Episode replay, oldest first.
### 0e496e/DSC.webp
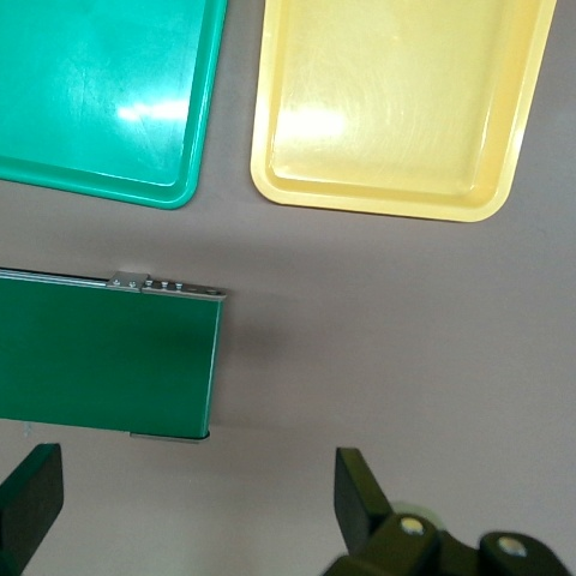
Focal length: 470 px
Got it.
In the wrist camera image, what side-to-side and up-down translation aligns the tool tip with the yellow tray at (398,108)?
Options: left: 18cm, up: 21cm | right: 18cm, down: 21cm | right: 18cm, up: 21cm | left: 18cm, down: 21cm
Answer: right: 18cm, up: 21cm
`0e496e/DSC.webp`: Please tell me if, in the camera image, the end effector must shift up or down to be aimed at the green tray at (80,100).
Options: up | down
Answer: up
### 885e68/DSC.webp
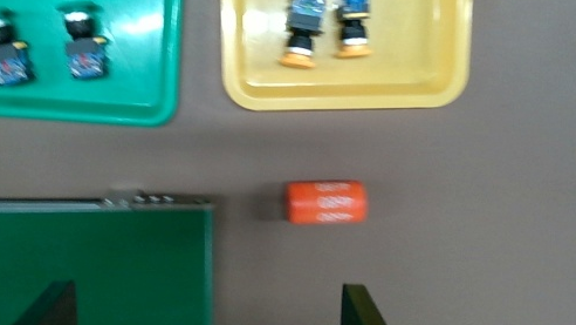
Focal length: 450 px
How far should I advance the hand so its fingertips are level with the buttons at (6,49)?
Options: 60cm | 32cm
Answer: 32cm
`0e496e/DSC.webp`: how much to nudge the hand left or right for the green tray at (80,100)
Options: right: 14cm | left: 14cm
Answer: left: 14cm
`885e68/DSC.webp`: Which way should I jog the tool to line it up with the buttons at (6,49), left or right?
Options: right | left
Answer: left
